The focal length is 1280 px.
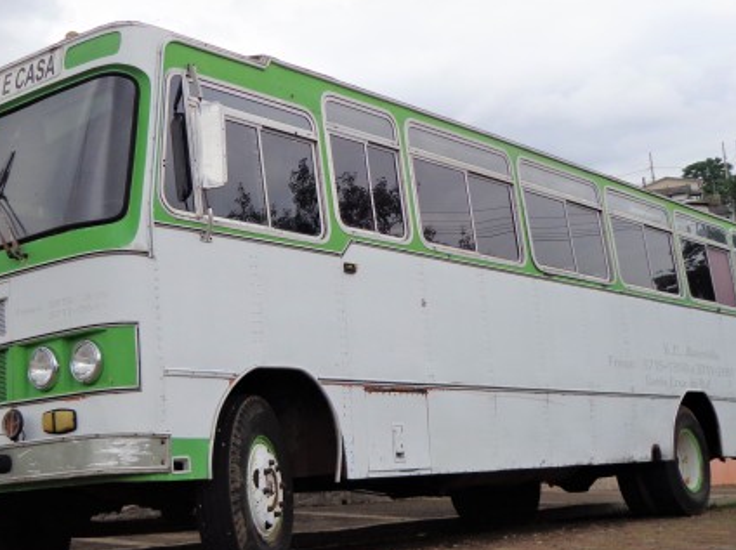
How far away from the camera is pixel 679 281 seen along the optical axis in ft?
47.3

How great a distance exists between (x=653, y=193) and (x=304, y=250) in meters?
7.33

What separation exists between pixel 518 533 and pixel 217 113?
6235 millimetres

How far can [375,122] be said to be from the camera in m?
9.41

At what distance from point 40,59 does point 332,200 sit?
218 centimetres

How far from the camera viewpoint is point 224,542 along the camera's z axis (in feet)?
23.3

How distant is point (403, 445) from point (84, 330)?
9.55 ft

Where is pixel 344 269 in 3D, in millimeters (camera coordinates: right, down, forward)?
(-157, -35, 8535)

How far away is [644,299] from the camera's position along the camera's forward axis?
13.4 m

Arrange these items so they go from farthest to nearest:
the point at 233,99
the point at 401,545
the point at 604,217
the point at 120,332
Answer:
the point at 604,217, the point at 401,545, the point at 233,99, the point at 120,332

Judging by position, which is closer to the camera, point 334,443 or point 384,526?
point 334,443

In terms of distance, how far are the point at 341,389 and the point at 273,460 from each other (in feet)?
2.63

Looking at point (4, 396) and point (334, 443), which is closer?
point (4, 396)

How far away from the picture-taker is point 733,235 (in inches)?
644

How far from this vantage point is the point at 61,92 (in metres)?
7.29

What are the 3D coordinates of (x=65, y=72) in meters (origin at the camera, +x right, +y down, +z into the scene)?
(-1.75, -1.17, 7.29)

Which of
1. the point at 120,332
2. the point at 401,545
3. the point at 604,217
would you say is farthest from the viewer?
the point at 604,217

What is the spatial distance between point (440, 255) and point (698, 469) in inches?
219

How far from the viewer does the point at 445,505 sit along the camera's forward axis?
16662 mm

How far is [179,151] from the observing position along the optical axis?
7.16m

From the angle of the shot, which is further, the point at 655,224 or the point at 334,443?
the point at 655,224

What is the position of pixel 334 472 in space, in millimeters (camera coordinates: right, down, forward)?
(-213, 1239, 8035)

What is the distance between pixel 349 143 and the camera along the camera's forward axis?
8.97 m
